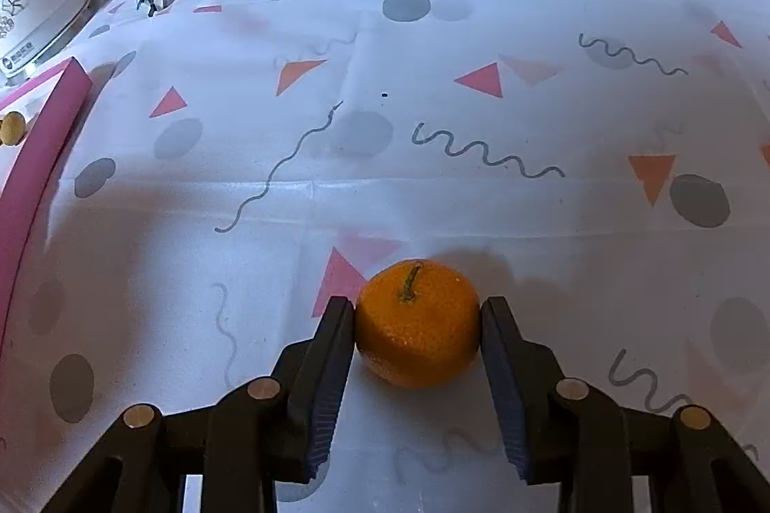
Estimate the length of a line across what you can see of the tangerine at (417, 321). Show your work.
True span ≈ 3.8 cm
Edge pixels: (417, 259), (417, 388)
Span in the image = 388 - 259 = 129 px
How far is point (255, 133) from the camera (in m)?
0.201
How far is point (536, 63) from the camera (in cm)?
21.5
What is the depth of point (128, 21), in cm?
31.7
